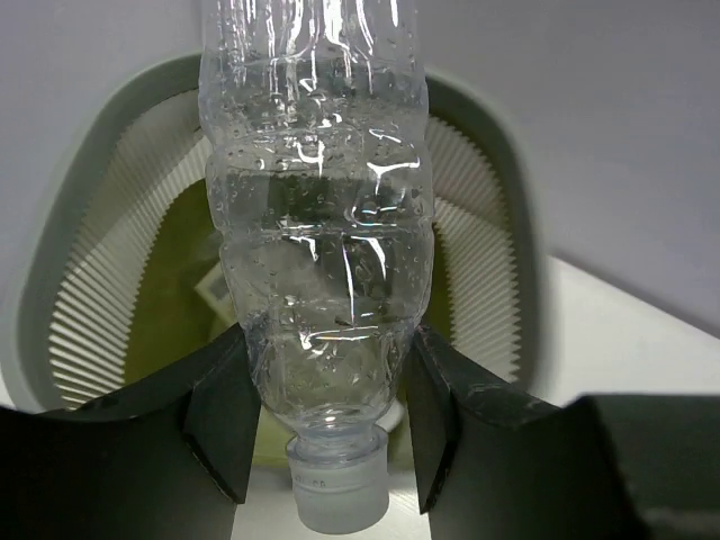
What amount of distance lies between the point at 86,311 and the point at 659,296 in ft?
2.094

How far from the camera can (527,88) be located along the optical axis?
0.433 meters

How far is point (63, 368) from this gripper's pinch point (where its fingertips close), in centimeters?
14.2

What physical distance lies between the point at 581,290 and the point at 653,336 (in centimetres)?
10.5

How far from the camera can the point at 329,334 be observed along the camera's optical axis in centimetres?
12.3

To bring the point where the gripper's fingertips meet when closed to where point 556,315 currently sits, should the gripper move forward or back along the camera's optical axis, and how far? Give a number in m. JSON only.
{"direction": "forward", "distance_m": 0.074}

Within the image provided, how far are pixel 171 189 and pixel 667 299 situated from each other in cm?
60.3

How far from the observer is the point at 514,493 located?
0.053 m

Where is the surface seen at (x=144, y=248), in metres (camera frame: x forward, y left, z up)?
(0.292, 0.137, 0.017)

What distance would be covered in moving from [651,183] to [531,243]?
0.983 feet

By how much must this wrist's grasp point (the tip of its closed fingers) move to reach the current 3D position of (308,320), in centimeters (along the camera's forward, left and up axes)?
(-2.6, 0.7, 0.4)

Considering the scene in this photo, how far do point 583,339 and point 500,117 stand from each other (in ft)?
1.276

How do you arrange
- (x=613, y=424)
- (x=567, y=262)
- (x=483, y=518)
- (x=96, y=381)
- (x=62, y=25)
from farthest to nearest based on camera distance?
(x=567, y=262) → (x=62, y=25) → (x=96, y=381) → (x=483, y=518) → (x=613, y=424)

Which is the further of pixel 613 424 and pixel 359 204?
pixel 359 204

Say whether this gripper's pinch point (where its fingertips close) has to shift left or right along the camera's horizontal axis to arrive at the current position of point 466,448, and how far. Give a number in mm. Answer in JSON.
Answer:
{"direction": "right", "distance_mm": 22}

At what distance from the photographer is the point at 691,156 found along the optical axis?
40.9 centimetres

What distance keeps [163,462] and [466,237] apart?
0.943 ft

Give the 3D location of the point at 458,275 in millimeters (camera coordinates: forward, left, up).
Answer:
(332, -80, -1)

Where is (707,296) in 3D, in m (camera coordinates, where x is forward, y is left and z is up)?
(0.532, -0.433, -0.027)

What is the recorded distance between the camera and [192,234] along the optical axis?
34.7 cm

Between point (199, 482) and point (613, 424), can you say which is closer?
point (613, 424)

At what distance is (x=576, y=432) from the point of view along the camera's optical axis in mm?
39

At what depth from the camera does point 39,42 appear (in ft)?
1.233

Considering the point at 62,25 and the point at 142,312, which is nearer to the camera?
the point at 142,312

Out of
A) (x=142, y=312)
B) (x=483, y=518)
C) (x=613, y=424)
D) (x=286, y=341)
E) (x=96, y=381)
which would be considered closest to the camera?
(x=613, y=424)

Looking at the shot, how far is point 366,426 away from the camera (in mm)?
126

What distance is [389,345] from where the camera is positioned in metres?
0.128
